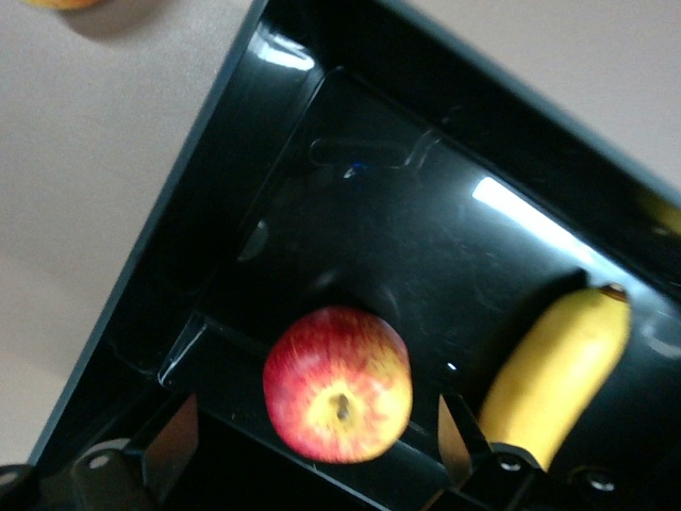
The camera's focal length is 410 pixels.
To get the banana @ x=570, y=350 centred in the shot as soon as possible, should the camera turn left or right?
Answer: right
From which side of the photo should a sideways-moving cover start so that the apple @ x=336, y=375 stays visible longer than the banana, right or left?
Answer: right
